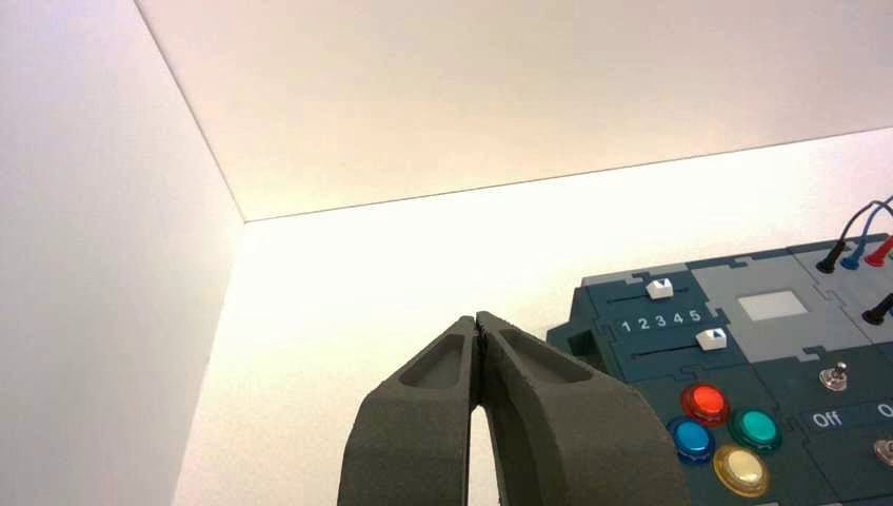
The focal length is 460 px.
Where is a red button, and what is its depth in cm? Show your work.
Location: (705, 405)
Edge pixels: (697, 420), (714, 387)
Size in the image = sqrt((714 - 697)**2 + (420 - 387)**2) = 37 px
True size ~ 2.8 cm
Distance from the camera = focal length * true size / size in the image = 460 * 2.8 / 37 = 34.8 cm
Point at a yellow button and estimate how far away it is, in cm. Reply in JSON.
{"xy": [742, 473], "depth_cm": 29.9}
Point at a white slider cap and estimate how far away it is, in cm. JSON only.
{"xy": [658, 289], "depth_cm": 40.1}
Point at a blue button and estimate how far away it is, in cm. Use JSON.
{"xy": [693, 438], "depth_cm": 31.7}
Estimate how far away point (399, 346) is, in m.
0.506
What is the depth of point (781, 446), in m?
0.316
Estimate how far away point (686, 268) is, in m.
0.429
